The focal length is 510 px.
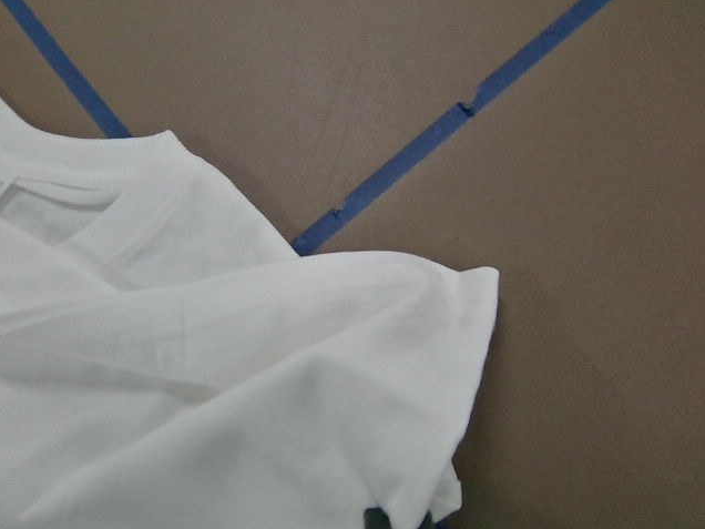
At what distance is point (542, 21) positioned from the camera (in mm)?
236

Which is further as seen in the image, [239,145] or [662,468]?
[239,145]

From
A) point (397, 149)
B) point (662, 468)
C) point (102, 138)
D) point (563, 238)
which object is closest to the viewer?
point (662, 468)

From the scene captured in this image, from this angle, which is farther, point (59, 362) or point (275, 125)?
point (275, 125)

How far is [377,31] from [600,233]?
0.461ft

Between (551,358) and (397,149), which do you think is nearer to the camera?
(551,358)

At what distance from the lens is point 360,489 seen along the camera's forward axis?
0.537ft

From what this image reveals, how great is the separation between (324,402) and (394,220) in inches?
3.26

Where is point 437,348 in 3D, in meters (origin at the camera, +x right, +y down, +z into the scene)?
(0.030, 0.030, 0.181)

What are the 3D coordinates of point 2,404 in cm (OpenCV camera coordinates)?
(-14.4, 5.8, 21.1)

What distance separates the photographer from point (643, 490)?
174mm

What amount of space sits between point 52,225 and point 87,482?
0.120 meters

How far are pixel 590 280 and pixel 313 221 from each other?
0.114 metres

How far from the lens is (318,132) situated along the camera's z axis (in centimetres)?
23.6

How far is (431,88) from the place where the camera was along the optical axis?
23.4cm

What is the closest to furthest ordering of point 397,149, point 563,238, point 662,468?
point 662,468
point 563,238
point 397,149

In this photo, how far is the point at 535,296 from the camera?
0.651ft

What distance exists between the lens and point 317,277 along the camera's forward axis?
0.201 metres

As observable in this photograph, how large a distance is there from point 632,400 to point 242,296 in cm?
15.0

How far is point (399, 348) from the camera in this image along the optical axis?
180 mm

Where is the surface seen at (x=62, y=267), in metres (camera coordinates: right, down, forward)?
(-0.129, 0.001, 0.229)

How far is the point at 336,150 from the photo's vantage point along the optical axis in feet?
0.760
